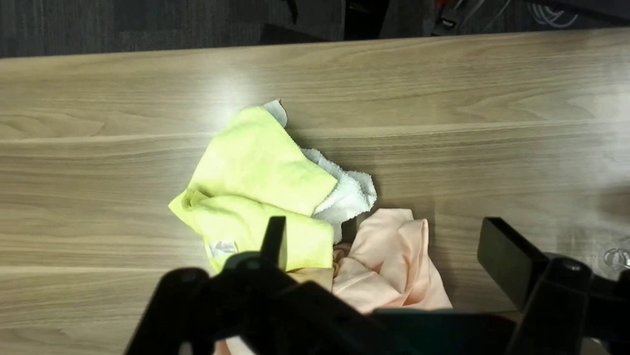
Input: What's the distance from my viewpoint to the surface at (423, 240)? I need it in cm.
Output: 37.8 centimetres
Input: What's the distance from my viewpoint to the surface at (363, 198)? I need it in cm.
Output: 39.3 centimetres
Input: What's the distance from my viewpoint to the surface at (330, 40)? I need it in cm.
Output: 119.2 centimetres
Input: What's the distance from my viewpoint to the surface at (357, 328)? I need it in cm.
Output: 8.1 centimetres
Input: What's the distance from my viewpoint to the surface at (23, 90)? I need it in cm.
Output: 48.3 centimetres
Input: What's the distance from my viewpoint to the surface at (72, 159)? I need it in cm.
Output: 47.9 centimetres
